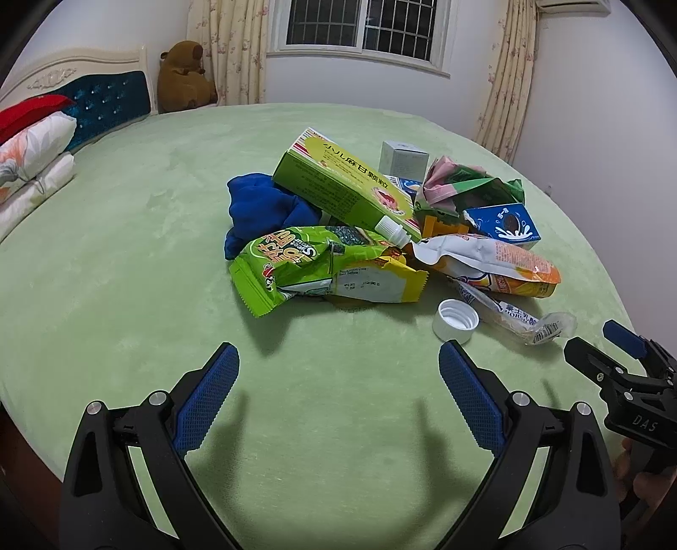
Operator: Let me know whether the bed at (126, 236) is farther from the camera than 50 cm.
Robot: No
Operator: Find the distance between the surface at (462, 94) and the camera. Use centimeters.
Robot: 162.3 cm
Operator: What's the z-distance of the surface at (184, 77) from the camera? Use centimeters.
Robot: 129.2 cm
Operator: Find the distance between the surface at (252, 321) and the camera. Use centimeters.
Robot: 17.0 cm
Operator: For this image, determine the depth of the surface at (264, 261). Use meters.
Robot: 0.156 m
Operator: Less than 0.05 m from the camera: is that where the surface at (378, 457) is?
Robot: No
